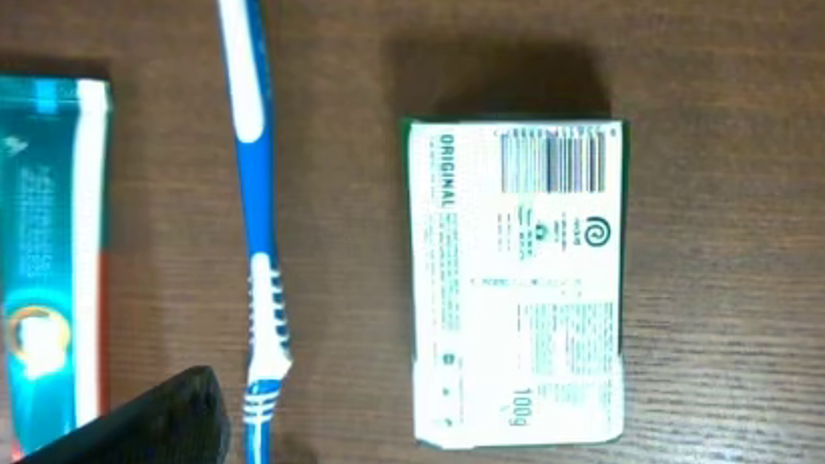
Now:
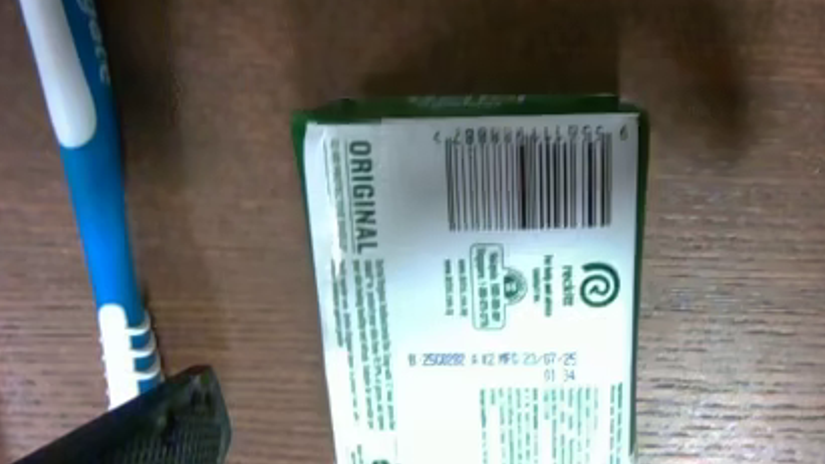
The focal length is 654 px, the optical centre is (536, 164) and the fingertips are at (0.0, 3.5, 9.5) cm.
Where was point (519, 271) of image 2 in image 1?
[545, 221]
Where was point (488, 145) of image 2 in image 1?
[527, 138]
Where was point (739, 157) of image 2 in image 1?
[694, 158]
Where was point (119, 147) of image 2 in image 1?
[272, 144]
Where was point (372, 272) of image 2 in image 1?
[450, 220]
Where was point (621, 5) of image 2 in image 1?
[612, 54]
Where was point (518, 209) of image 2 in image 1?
[546, 180]
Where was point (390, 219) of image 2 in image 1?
[464, 185]
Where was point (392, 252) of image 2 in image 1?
[464, 207]
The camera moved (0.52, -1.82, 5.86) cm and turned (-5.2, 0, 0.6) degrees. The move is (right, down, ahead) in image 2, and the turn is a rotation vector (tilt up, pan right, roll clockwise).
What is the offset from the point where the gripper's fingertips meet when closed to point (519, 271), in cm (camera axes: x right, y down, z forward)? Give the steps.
Same point in image 1: (545, 221)
Lens distortion: small
Without the rotation = (545, 221) rotated by (5.2, 0, -0.6) degrees = (545, 161)
Disparity in y = 161 - 271 = -110 px
Pixels from centre = 161 - 164 = -3 px
Depth = (focal length * move down - pixels from centre * move ahead) / disparity = (654 * (-1.82) - (-3) * 5.86) / (-110) = (-1190.28 - (-17.58)) / (-110) = -1172.7 / (-110) = 10.7 cm
Right of the camera = (x - centre x) * depth / focal length = (519 - 536) * 10.7 / 654 = -0.3 cm
Down from the camera = (y - centre y) * depth / focal length = (271 - 164) * 10.7 / 654 = 1.8 cm
Offset = (right, down, depth) - fingertips = (-0.3, 1.8, 10.7) - (0.0, 3.5, 9.5) = (-0.3, -1.7, 1.2) cm
Between the fingers? no
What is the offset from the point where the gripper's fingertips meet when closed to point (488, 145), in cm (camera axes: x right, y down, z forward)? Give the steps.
Same point in image 1: (527, 138)
Lens distortion: small
Without the rotation = (527, 138) rotated by (5.2, 0, -0.6) degrees = (526, 78)
Disparity in y = 78 - 145 = -67 px
Pixels from centre = 78 - 164 = -86 px
Depth = (focal length * move down - pixels from centre * move ahead) / disparity = (654 * (-1.82) - (-86) * 5.86) / (-67) = (-1190.28 - (-503.96)) / (-67) = -686.32 / (-67) = 10.2 cm
Right of the camera = (x - centre x) * depth / focal length = (488 - 536) * 10.2 / 654 = -0.7 cm
Down from the camera = (y - centre y) * depth / focal length = (145 - 164) * 10.2 / 654 = -0.3 cm
Offset = (right, down, depth) - fingertips = (-0.7, -0.3, 10.2) - (0.0, 3.5, 9.5) = (-0.7, -3.8, 0.7) cm
Between the fingers? no
